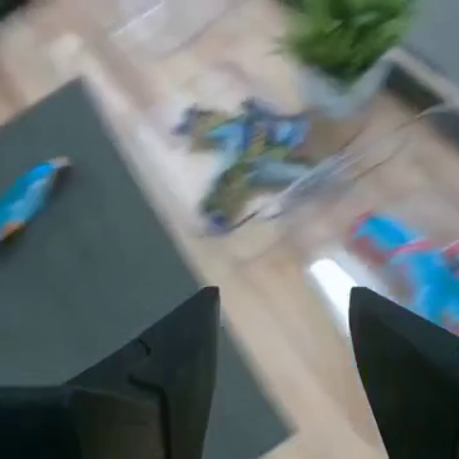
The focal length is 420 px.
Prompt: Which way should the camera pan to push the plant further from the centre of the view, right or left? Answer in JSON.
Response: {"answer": "left"}

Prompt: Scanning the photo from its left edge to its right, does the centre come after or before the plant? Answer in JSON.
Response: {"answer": "before"}

